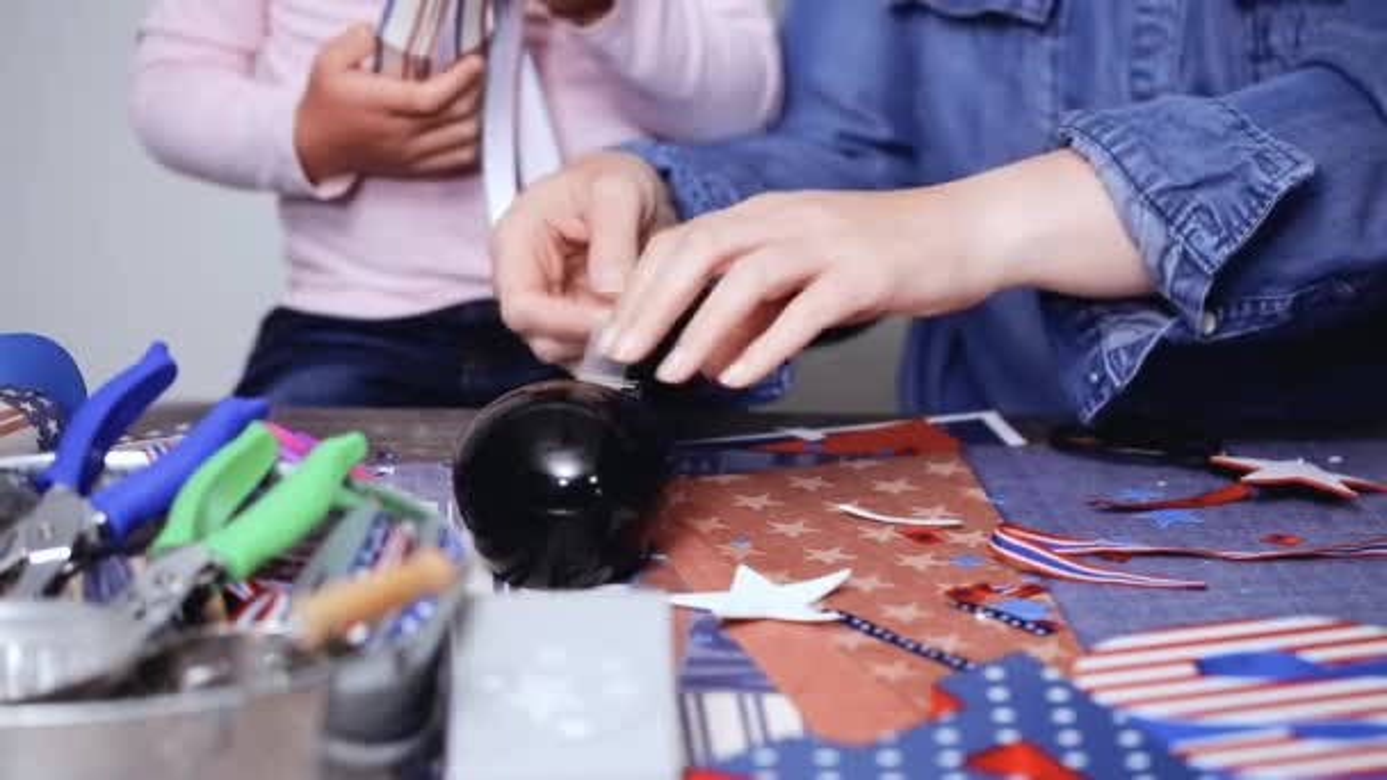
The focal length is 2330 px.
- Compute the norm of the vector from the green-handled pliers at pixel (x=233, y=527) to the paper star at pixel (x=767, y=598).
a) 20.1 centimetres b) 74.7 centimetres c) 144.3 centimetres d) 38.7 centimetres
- a) 20.1 centimetres
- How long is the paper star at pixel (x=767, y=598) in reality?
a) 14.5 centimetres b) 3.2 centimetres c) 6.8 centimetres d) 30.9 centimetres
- c) 6.8 centimetres
